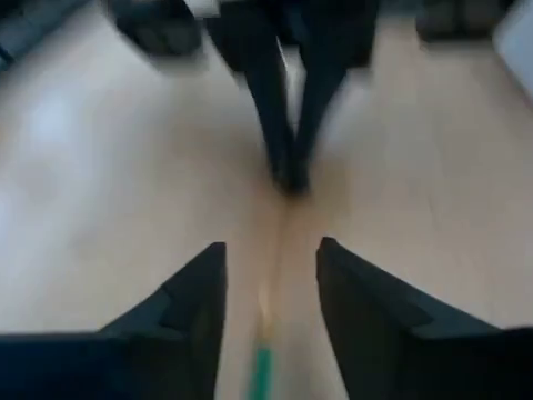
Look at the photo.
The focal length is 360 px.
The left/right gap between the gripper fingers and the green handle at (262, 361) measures 0.2cm left.
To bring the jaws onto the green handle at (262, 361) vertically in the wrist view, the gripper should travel 3.8cm down.
